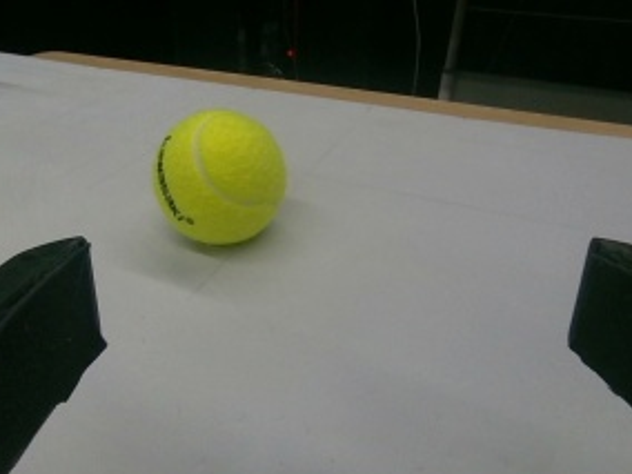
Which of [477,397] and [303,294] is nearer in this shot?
[477,397]

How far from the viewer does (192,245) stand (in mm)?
250

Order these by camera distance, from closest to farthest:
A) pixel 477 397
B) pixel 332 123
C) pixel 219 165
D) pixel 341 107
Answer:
pixel 477 397, pixel 219 165, pixel 332 123, pixel 341 107

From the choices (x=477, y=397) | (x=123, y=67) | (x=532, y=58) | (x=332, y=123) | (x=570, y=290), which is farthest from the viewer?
(x=532, y=58)

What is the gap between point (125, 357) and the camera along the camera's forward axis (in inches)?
7.34

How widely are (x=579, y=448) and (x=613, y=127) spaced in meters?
0.400

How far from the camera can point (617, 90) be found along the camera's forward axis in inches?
55.10

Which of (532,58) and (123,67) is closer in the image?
(123,67)

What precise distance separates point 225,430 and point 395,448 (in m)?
0.057

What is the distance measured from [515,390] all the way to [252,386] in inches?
3.84

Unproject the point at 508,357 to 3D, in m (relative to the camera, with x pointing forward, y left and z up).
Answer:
(0.196, -0.077, -0.048)

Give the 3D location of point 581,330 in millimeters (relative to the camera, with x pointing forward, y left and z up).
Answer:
(86, -46, -16)

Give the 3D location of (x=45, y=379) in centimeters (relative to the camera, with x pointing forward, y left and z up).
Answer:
(7.1, 4.1, -2.2)

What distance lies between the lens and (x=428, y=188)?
31.0 cm

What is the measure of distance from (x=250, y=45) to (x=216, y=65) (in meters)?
0.205

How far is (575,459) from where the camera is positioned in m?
0.160

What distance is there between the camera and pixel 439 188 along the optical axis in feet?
1.018

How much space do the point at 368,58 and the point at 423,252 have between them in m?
1.548

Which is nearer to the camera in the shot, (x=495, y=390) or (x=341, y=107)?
(x=495, y=390)

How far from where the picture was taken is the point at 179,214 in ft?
0.724

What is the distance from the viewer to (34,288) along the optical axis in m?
0.068

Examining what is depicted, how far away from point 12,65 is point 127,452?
21.14 inches

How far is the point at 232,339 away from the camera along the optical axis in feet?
0.647
